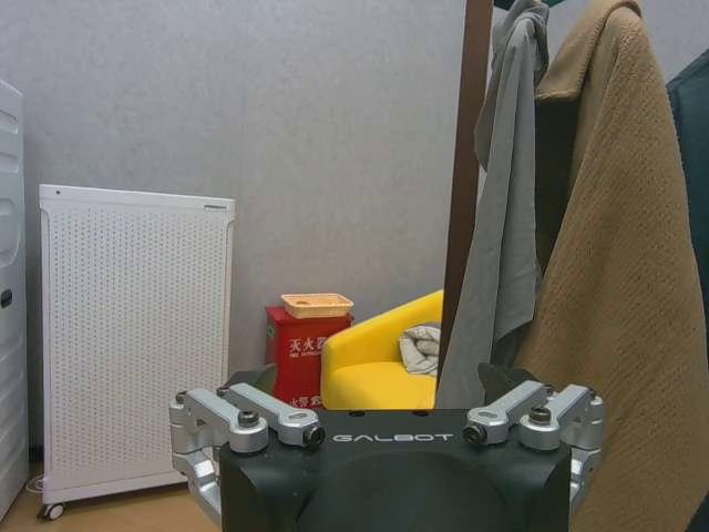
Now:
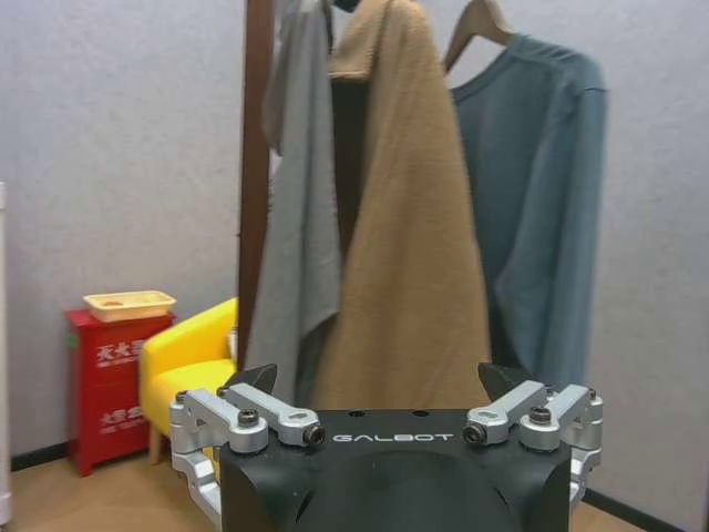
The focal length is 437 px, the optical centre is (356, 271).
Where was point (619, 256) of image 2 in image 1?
out of view
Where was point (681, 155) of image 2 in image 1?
out of view
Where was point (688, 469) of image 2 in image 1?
out of view
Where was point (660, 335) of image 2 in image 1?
out of view
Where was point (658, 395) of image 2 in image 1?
out of view
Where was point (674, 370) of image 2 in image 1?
out of view
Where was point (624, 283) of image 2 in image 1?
out of view
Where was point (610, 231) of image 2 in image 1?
out of view
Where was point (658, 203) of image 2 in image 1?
out of view
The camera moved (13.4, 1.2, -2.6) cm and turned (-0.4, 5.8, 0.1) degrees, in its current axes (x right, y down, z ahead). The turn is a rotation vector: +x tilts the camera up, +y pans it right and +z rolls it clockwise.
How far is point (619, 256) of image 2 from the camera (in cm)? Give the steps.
Match in image 1: out of view, so can't triangulate
Estimated depth ≈ 129.0 cm
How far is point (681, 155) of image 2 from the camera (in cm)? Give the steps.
Match in image 1: out of view, so can't triangulate
Estimated depth ≈ 117.9 cm
